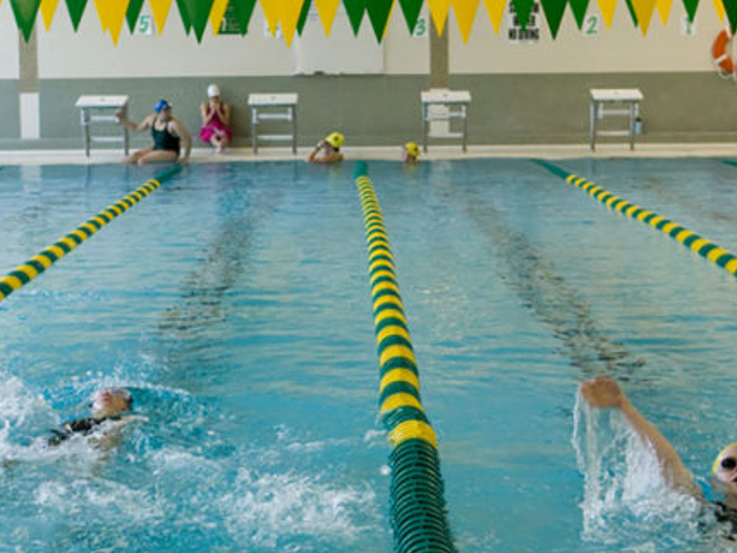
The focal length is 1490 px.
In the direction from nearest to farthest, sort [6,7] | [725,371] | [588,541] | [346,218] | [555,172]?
[588,541]
[725,371]
[346,218]
[555,172]
[6,7]

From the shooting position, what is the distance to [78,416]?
4.92 meters

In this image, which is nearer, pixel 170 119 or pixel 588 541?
pixel 588 541

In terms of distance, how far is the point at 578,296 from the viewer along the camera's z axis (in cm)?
729

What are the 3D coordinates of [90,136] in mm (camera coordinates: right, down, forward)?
(-3376, -1696, 18067)

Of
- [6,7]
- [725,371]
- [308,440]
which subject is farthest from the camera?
[6,7]

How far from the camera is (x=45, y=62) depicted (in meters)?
18.6

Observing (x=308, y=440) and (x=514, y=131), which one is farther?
(x=514, y=131)

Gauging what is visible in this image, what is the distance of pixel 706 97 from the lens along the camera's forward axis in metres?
18.9

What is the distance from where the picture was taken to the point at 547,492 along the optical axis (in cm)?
411

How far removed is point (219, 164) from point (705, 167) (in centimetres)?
517

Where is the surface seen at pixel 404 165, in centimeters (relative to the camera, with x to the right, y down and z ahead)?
(38, -117, 1587)

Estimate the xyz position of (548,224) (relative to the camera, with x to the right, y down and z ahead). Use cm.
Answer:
(123, -35, 1027)

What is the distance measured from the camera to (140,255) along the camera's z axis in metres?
8.85

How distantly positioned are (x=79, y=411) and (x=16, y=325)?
171cm

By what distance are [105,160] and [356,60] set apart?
3728mm

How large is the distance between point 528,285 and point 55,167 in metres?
9.37

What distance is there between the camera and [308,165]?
15.9 metres

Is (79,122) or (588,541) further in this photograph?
(79,122)

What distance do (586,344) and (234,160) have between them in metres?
11.1

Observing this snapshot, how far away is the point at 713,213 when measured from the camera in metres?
10.8

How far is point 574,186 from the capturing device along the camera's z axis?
13.2m

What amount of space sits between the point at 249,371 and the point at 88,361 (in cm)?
68
